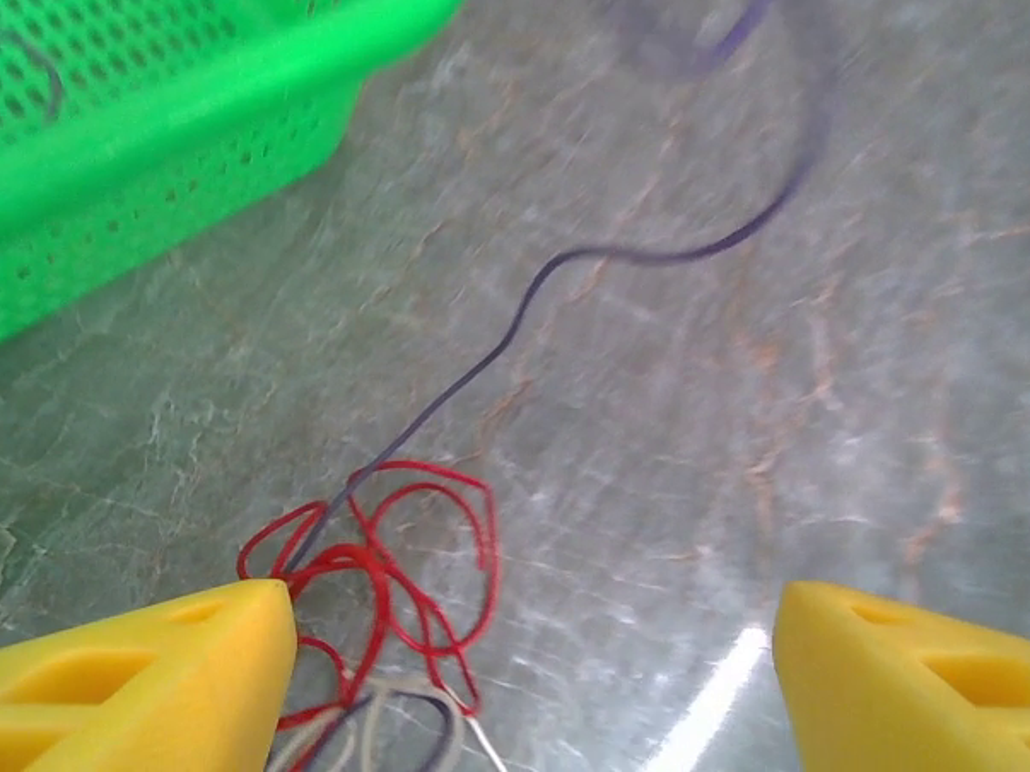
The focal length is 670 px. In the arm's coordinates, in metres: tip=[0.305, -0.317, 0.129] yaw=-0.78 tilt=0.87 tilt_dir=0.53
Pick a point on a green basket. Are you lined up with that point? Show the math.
Green basket: pixel (166, 87)
Spot straight below the gripper: (426, 622)
Error right in the image ~ -0.065 m
Error up in the image ~ 0.089 m
Image right, in the arm's axes = (cos(yaw), sin(yaw)) = (cos(-0.78), sin(-0.78)) = (0.711, -0.703)
Image up, in the arm's axes = (-sin(yaw), cos(yaw)) = (0.703, 0.711)
Move = error right * image right + error up * image up = -0.065 * (0.711, -0.703) + 0.089 * (0.703, 0.711) = (0.016, 0.109) m
Target = tip + move = (0.305, -0.317) + (0.016, 0.109) = (0.321, -0.208) m
Distance to move = sqrt(0.016**2 + 0.109**2) = 0.110 m
Lined up (within 0.02 m)? 0.110 >= 0.02, so no
